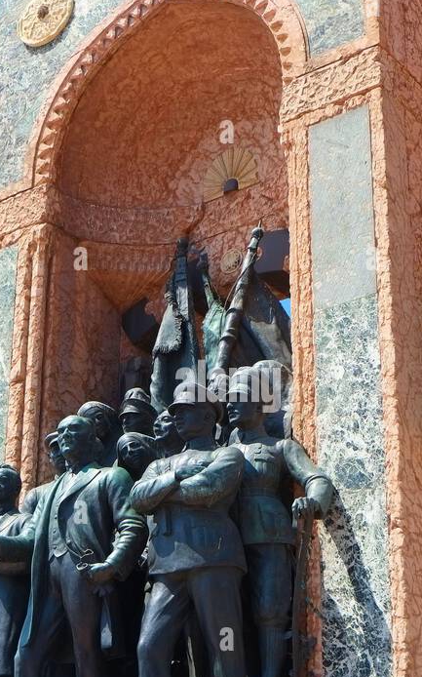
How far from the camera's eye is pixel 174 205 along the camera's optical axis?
11733 mm

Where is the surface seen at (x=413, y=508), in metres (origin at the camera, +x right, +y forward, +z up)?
(1.07, 8.55, -0.89)

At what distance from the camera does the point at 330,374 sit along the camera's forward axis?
908cm

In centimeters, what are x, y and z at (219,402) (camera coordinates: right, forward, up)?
(5, 953, -37)

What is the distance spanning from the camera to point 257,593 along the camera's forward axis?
845 centimetres

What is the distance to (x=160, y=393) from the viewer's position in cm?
1022

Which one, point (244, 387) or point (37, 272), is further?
point (37, 272)

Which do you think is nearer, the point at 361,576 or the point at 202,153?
the point at 361,576

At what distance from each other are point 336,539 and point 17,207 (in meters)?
3.82

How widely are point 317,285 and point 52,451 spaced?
1.80m

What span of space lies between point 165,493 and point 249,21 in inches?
156

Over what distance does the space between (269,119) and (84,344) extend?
2110 millimetres

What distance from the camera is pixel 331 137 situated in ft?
31.9

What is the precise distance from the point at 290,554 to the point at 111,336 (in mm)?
3201

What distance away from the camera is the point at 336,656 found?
832 centimetres

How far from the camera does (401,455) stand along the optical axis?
8602 mm

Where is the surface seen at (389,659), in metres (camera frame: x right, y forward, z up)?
(0.90, 8.13, -1.62)

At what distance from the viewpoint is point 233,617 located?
324 inches

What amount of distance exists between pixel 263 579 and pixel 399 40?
355 cm

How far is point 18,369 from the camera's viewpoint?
34.6ft

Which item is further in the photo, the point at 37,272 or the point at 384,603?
the point at 37,272
